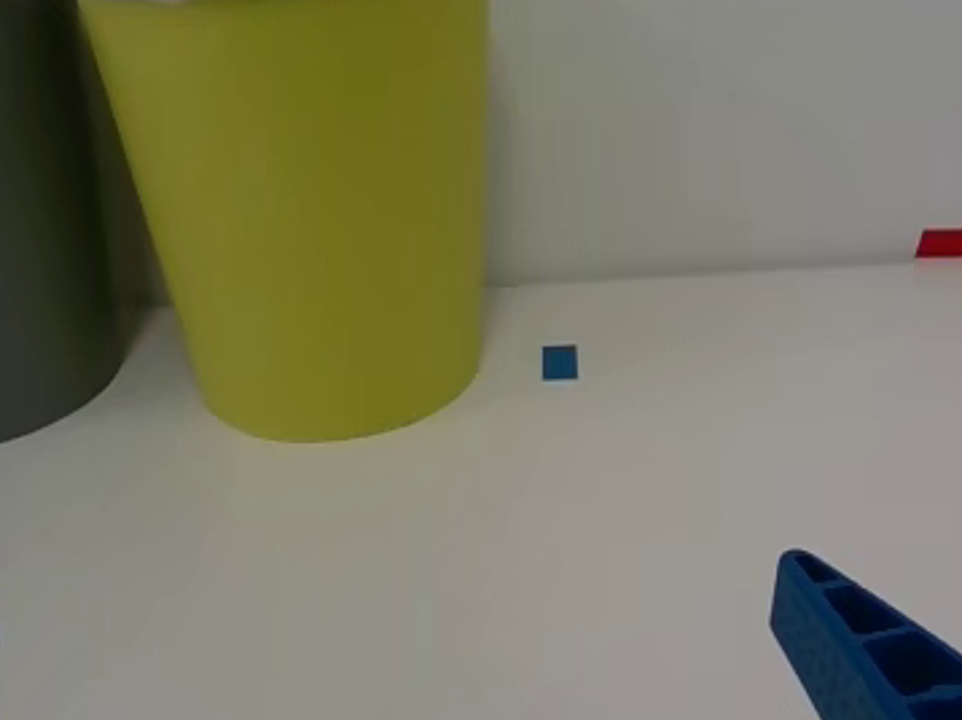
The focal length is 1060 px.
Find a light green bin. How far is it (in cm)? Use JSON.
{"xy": [307, 194], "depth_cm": 46.2}
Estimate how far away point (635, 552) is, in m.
0.430
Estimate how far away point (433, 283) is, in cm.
51.3
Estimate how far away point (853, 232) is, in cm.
64.7
